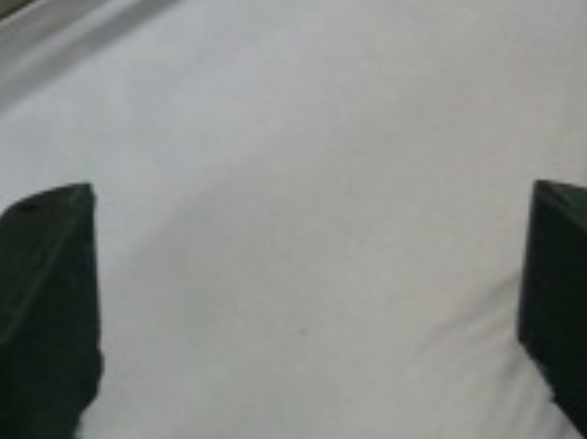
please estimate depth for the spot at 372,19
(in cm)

24.3 centimeters

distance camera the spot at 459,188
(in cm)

22.1 centimeters

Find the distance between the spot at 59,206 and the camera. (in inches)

3.6 inches

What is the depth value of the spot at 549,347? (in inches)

3.9 inches

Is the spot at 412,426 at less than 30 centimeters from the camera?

yes

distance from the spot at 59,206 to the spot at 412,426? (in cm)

11.9 centimeters

